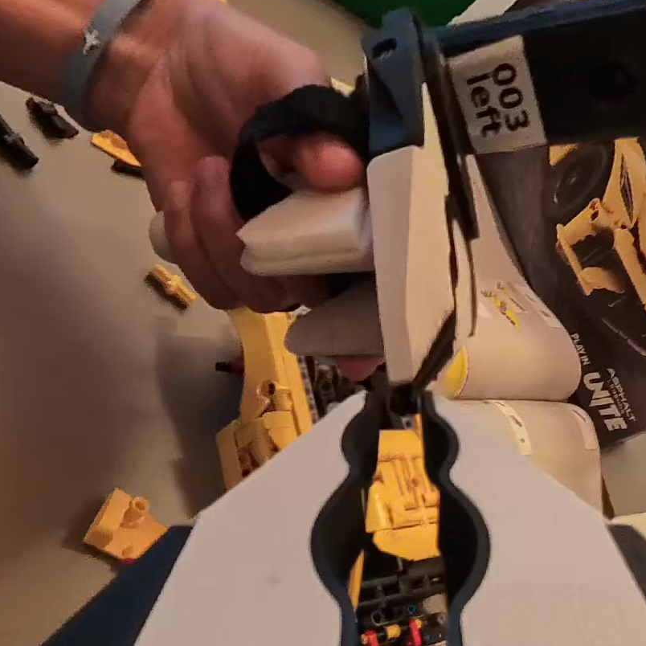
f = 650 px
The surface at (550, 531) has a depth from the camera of 0.086 m.
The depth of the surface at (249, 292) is 0.245 m.
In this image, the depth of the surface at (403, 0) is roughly 0.604 m.
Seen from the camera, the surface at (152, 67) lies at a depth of 0.273 m.
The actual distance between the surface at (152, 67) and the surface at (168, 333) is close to 0.120 m.
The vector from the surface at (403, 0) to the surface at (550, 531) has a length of 0.593 m.
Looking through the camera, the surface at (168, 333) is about 0.342 m away.
